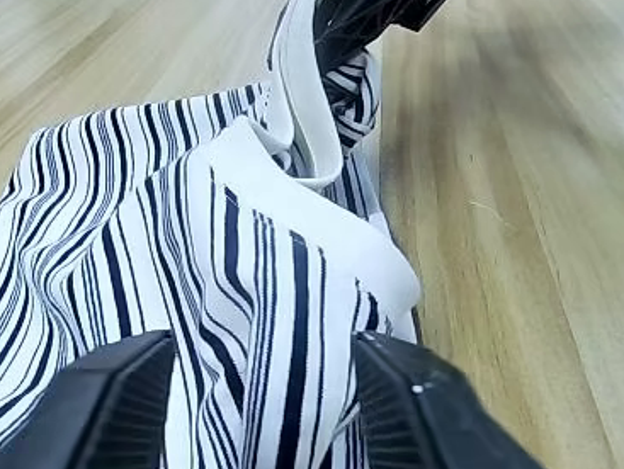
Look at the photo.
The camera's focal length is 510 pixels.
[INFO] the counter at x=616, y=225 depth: 21.4 cm
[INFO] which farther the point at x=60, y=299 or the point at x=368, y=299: the point at x=60, y=299
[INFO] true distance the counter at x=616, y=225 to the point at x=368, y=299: 14.4 cm
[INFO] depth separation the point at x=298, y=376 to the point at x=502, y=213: 11.7 cm
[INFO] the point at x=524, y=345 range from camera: 16.9 cm
